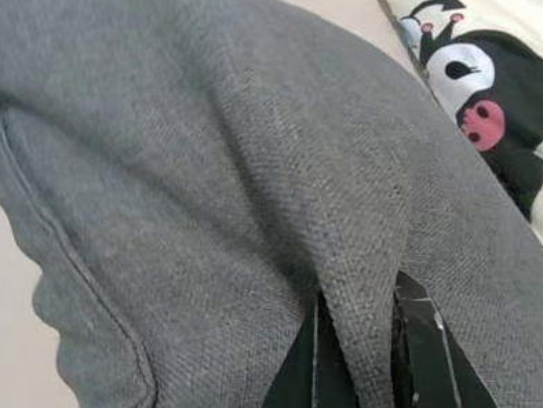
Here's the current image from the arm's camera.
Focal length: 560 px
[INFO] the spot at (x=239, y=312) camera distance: 11.6 centimeters.
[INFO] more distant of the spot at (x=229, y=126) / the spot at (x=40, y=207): The spot at (x=40, y=207).
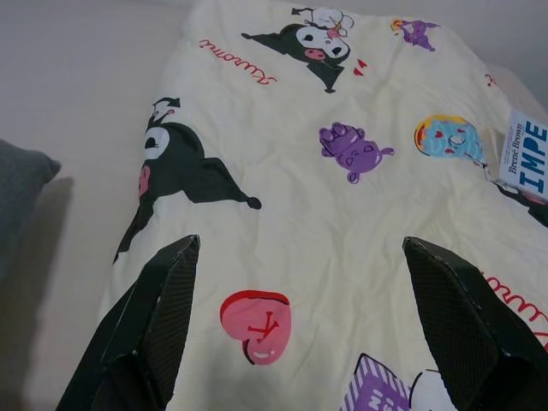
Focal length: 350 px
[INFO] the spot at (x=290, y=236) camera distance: 42.1 centimeters.
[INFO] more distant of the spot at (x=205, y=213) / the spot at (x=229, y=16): The spot at (x=229, y=16).
